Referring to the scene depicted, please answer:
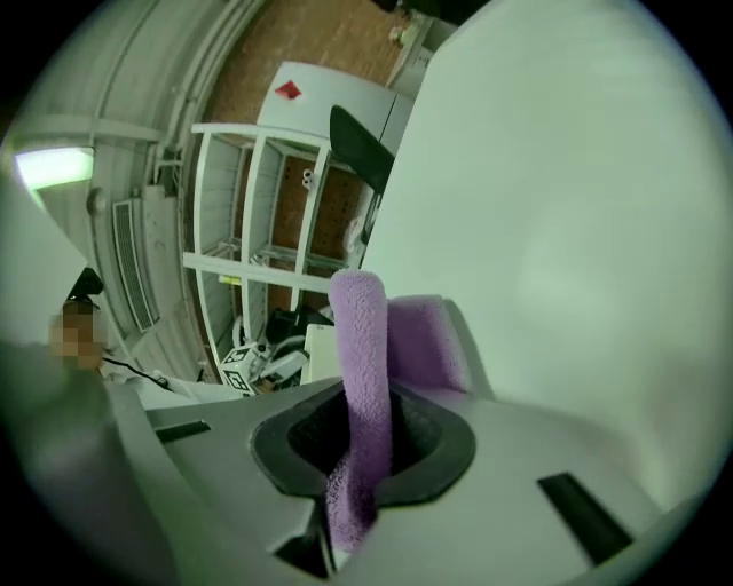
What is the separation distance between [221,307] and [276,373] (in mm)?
1717

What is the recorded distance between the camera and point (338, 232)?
180.0 centimetres

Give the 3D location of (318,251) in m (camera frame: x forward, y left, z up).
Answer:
(1.841, 0.554, 0.480)

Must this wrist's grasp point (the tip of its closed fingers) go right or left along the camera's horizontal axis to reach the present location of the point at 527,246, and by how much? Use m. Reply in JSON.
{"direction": "right", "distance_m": 0.113}

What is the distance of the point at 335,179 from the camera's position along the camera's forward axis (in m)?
1.53

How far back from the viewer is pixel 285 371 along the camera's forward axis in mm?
290

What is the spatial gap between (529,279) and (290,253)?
6.194ft

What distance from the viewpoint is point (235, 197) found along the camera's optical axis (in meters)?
1.23

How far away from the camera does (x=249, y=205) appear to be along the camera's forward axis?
868mm

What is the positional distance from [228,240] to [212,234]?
0.27 meters

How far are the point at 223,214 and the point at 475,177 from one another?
175.8 cm

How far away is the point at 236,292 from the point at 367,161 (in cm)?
185.8

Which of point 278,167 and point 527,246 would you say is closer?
point 527,246

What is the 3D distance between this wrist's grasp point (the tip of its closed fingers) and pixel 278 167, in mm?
1616

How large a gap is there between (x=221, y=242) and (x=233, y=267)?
0.29 metres

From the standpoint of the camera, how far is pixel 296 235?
5.372ft

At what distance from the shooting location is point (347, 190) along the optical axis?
1611 millimetres

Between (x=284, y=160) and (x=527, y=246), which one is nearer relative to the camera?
(x=527, y=246)

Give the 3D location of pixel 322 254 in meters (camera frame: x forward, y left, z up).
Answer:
(1.862, 0.519, 0.445)

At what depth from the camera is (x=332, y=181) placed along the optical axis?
1535 mm

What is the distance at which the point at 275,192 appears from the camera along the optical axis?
3.974 ft

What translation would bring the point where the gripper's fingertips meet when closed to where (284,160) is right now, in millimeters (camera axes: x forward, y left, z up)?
(1062, 711, 1193)

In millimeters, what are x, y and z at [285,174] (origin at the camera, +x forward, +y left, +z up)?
(1355, 790, 1141)
